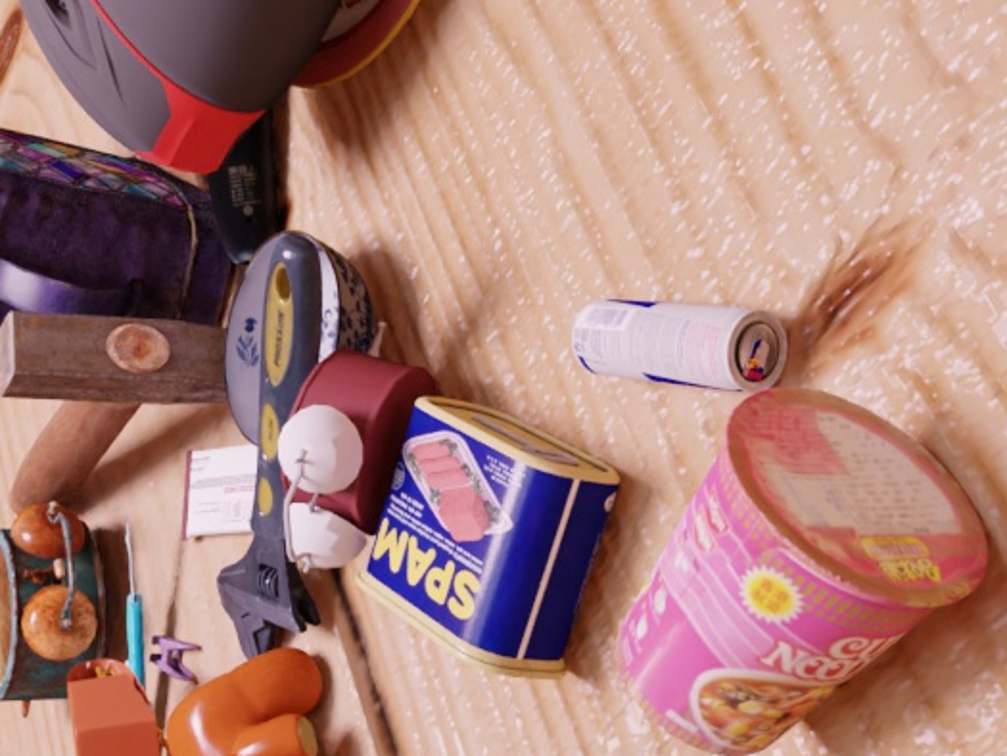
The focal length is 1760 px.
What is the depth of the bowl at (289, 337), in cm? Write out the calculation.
Edges: (356, 270), (230, 409)
Physical size ~ 9.9 cm
Apparent size = sqrt((356 - 230)**2 + (409 - 270)**2) = 188 px
Distance from the camera = focal length * physical size / apparent size = 1760 * 9.9 / 188 = 92.7 cm
